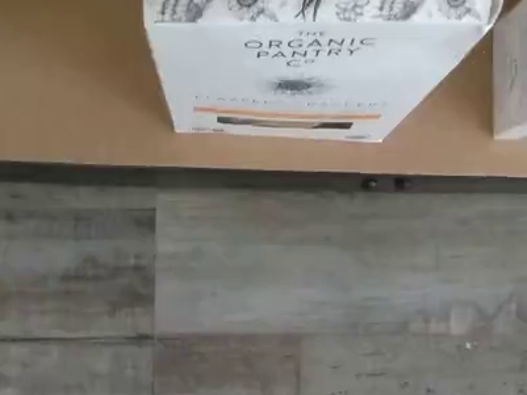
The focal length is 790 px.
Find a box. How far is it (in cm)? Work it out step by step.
Location: (320, 49)
Endpoints: (153, 49), (468, 49)
Size in the image = 468 − 153 = 315 px
Physical size ≈ 11.8 cm
Depth = focal length × physical size ÷ size in the image = 790 × 11.8 ÷ 315 = 29.6 cm
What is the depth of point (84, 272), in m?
0.524
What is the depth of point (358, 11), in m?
0.272
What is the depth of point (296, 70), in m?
0.319
